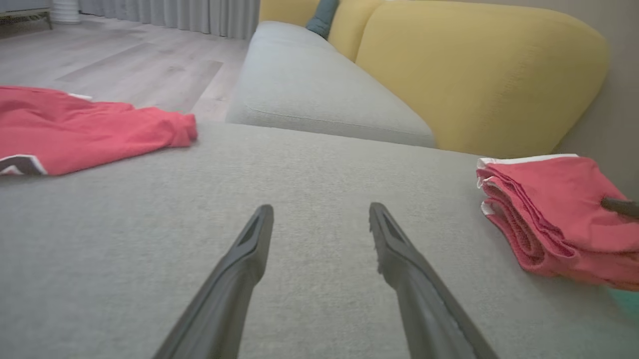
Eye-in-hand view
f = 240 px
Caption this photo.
An open gripper over a grey and yellow sofa with red fabric on either side.
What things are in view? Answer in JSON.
["gripper fingers", "grey seat cushions", "yellow back cushions", "red cloth lying flat", "folded red cloth", "dark teal pillow", "grey curtain", "wood-look floor"]
Find the distance between the yellow backrest at 479,75 and the camera.
About 60.6 cm.
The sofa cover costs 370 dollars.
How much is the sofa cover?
370 dollars
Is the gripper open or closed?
It's open.
